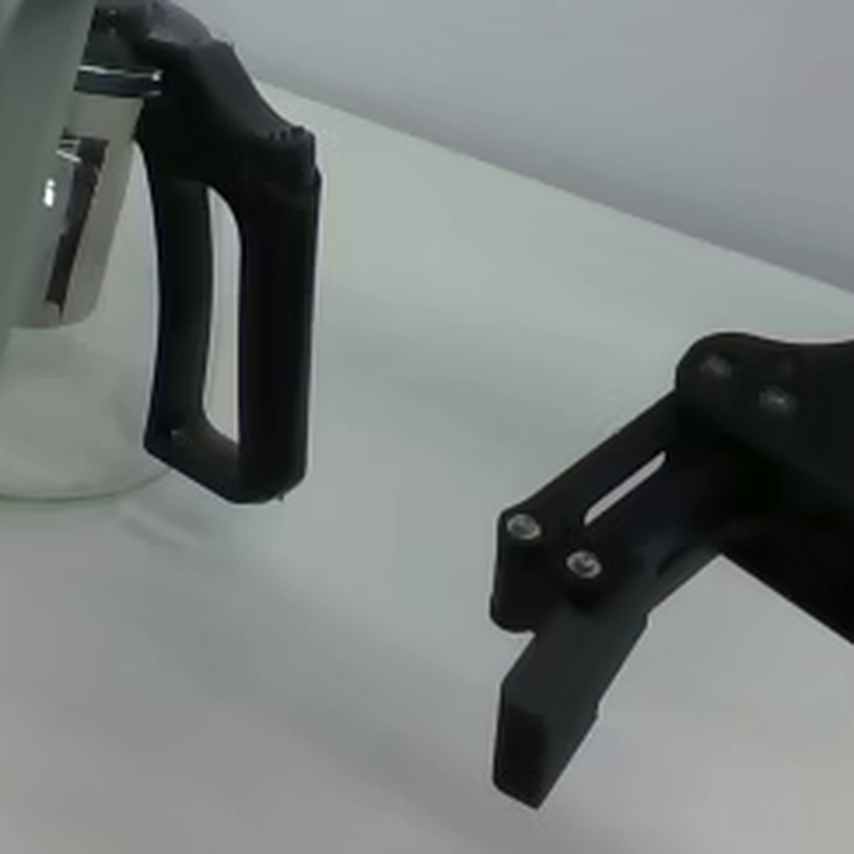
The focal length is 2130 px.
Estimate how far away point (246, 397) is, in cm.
50.7
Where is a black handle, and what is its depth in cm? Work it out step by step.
Position in the image: (208, 134)
Opposite edges: (209, 34), (251, 501)
Apparent span = sqrt((251 - 209)^2 + (501 - 34)^2) = 469 px
Actual span: about 11.2 cm
Depth = focal length * actual span / apparent span = 2130 * 11.2 / 469 = 50.9 cm
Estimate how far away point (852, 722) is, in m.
0.533
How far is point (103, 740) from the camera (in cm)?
44.3
